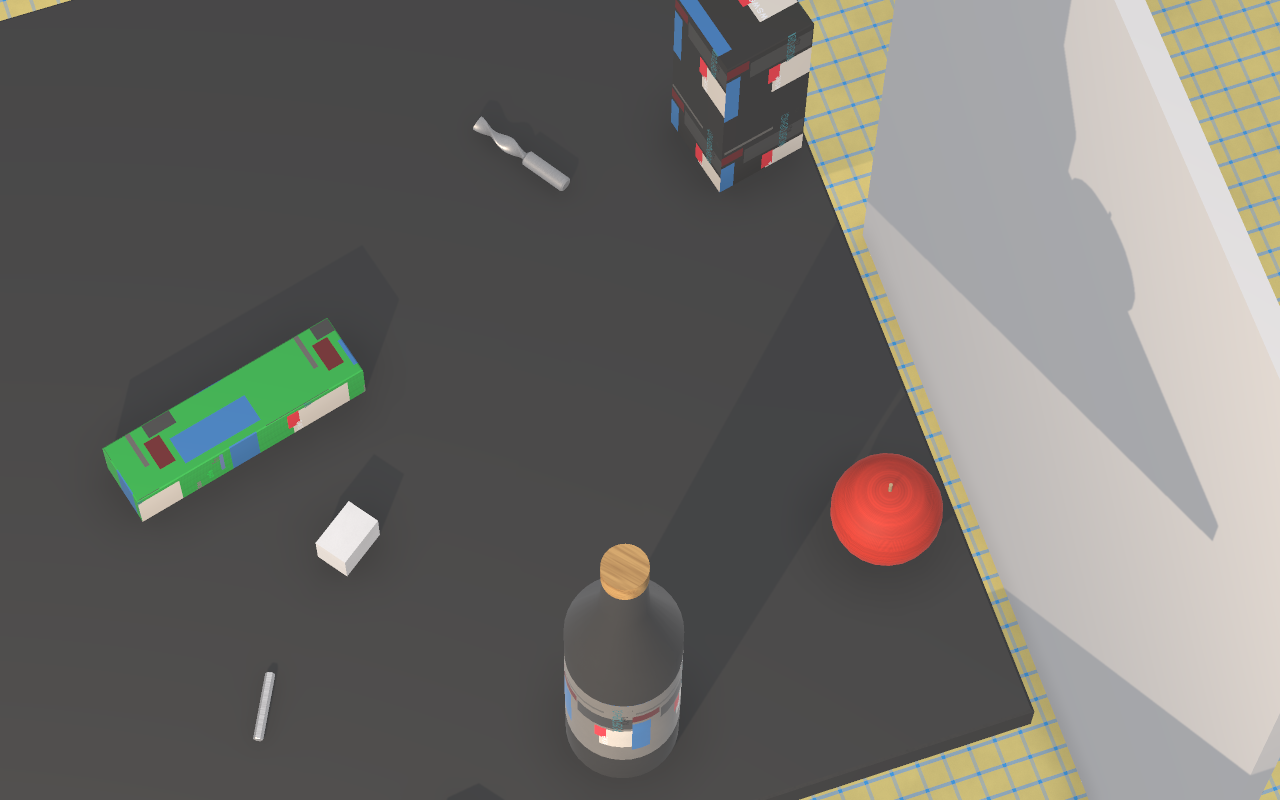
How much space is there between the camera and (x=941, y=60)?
11.114ft

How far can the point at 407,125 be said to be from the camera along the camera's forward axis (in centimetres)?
296.9

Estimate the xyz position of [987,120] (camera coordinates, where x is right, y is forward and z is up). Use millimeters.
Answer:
(275, 3297, 221)

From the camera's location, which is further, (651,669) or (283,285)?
(283,285)

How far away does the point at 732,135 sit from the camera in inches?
113.21

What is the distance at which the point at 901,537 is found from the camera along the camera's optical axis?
9.152ft

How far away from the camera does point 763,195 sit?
2.950 meters

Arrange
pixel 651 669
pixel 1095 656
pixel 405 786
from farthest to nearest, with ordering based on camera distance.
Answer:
pixel 1095 656, pixel 405 786, pixel 651 669

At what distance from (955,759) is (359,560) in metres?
1.013

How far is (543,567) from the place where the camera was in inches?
111.83

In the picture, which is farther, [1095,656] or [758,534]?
[1095,656]

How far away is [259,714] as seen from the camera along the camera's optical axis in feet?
9.159

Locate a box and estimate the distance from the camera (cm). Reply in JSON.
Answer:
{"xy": [740, 83], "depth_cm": 280.7}

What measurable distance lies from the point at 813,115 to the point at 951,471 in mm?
382

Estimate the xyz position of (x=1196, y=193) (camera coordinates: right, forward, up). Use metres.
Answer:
(0.372, 2.791, 0.138)

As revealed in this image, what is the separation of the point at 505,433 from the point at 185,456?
8.72 inches

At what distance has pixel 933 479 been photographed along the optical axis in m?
2.815

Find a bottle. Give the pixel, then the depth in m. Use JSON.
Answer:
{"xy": [623, 668], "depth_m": 2.599}

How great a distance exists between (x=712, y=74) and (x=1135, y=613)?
72.4cm
